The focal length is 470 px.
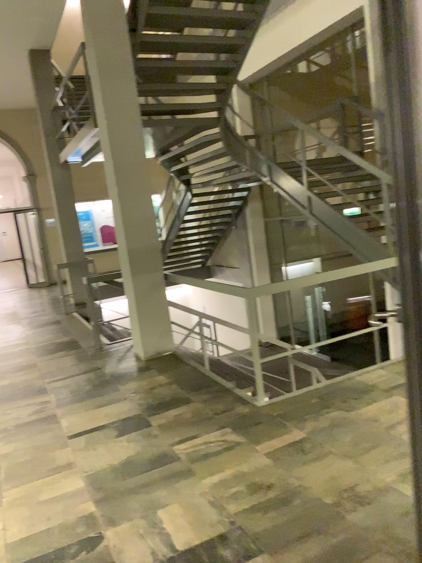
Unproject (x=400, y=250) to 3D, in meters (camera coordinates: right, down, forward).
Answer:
(0.36, -0.05, 0.89)

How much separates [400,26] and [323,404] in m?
2.76

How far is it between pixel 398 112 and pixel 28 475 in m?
2.93

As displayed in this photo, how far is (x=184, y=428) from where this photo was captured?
3.29 m

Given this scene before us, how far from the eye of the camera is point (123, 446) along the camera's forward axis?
10.3 feet

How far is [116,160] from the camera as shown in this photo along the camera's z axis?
4.75m

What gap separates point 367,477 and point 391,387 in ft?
3.95

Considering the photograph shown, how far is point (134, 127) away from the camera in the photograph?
187 inches

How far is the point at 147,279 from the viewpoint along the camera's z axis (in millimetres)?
4965

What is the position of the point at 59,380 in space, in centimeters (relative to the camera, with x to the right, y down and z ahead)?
(-151, 105, 468)

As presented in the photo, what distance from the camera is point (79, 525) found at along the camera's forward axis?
2365 mm

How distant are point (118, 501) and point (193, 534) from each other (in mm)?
540

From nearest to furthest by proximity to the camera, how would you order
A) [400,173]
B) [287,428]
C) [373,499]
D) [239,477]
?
1. [400,173]
2. [373,499]
3. [239,477]
4. [287,428]

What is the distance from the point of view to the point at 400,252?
887 mm

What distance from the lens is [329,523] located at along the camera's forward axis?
2141 millimetres

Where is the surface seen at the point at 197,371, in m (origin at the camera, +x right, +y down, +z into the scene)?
(-0.12, 0.93, 4.51)

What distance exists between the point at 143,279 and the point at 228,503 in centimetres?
291

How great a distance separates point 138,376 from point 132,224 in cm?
154

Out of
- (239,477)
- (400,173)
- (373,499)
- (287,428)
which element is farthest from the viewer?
(287,428)

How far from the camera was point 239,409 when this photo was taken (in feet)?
11.5

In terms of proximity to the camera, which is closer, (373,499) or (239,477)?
(373,499)
